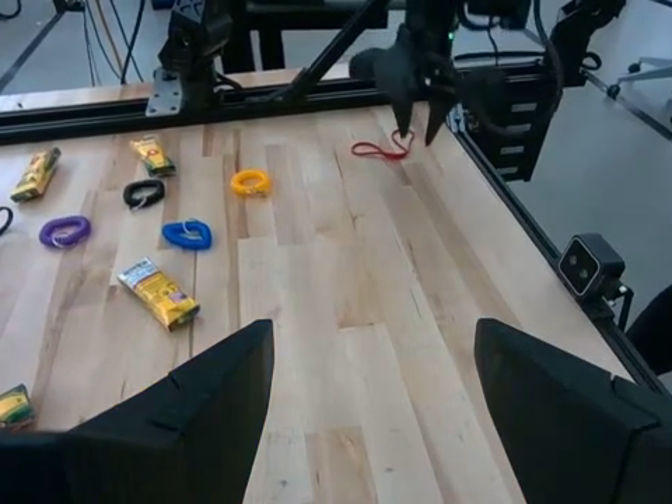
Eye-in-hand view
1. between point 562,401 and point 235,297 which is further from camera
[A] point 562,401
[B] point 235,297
[B] point 235,297
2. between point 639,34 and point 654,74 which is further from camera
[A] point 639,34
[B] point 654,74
[A] point 639,34
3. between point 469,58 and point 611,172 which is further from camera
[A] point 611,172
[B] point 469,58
[A] point 611,172
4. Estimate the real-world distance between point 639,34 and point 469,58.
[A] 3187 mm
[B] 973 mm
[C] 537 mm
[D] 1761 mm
[A] 3187 mm
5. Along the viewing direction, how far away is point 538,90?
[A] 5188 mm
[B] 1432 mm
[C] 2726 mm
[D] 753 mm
[D] 753 mm
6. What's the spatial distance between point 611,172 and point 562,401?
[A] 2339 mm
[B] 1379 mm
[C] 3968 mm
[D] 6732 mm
[A] 2339 mm
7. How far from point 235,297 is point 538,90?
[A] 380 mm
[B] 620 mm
[B] 620 mm
